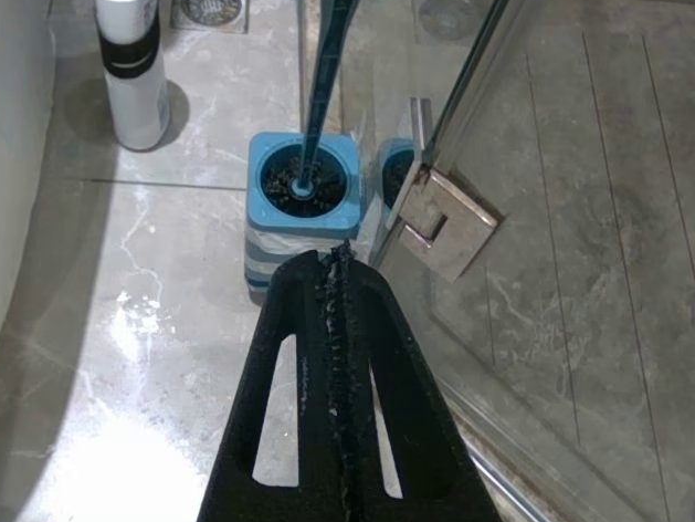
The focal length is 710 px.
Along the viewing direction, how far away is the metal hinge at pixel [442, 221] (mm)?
497 mm
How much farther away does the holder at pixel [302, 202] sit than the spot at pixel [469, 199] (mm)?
186 mm
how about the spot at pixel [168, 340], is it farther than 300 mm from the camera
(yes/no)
yes
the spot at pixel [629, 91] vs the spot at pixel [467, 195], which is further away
the spot at pixel [467, 195]
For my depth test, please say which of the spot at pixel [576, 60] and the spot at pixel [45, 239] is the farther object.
the spot at pixel [45, 239]
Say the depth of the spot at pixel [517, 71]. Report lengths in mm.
383 mm
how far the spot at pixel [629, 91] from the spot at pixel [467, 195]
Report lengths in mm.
128 mm
